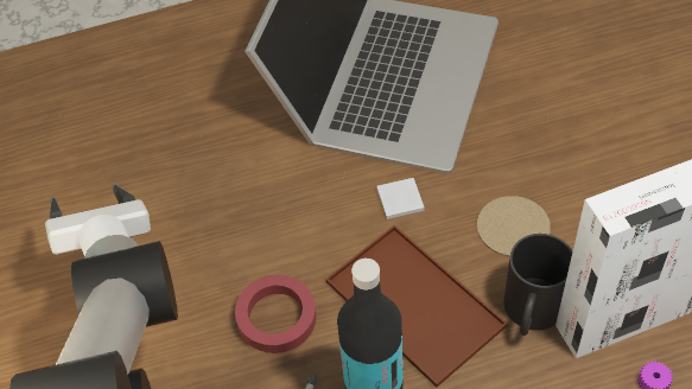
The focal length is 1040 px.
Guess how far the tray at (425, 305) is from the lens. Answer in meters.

About 1.44 m

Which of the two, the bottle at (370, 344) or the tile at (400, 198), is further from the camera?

The tile

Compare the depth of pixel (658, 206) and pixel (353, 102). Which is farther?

Pixel (353, 102)

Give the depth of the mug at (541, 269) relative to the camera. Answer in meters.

About 1.44 m

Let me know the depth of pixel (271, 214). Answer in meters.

About 1.55 m

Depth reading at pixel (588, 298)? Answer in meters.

About 1.27 m

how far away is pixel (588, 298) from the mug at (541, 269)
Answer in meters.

About 0.17 m

